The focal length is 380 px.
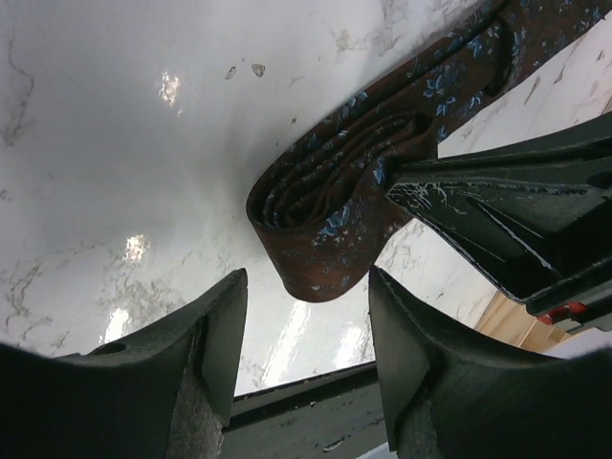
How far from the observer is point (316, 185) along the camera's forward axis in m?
0.167

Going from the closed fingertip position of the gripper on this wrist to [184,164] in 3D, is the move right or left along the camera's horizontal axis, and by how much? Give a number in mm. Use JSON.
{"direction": "left", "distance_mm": 47}

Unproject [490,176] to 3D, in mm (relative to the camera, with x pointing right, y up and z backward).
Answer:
(71, 22, -148)

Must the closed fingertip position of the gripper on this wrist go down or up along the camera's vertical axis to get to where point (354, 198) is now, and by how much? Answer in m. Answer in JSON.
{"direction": "up", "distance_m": 0.032}

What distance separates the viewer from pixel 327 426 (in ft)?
1.071

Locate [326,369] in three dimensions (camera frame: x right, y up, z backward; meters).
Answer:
(0.011, -0.105, -0.285)

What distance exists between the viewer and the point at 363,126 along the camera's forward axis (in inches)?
6.89

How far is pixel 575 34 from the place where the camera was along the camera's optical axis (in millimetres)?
246

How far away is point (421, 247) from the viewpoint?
28.1 centimetres

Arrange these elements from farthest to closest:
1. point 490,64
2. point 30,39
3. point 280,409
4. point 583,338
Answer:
point 583,338
point 280,409
point 490,64
point 30,39

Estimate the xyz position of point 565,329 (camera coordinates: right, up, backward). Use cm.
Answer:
(10.9, -4.2, -15.9)

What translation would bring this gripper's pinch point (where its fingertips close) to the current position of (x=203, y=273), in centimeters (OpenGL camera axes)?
(-4.9, -0.1, -2.5)

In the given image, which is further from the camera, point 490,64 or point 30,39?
point 490,64

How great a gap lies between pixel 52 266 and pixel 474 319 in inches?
16.66

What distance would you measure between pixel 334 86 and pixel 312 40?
0.075 ft

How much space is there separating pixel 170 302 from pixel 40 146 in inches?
3.30

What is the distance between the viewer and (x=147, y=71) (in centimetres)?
12.2

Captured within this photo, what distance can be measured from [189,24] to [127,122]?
0.039m

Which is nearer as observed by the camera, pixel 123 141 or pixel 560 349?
pixel 123 141

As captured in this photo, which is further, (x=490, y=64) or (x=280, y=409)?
(x=280, y=409)

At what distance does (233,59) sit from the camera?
5.36 inches

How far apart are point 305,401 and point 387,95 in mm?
228

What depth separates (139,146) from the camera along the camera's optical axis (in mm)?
131

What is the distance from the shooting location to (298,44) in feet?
0.486

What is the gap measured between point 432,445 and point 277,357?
0.577 feet

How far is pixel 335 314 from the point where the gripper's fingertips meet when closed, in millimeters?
114

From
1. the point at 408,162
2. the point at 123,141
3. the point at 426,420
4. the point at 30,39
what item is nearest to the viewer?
the point at 426,420
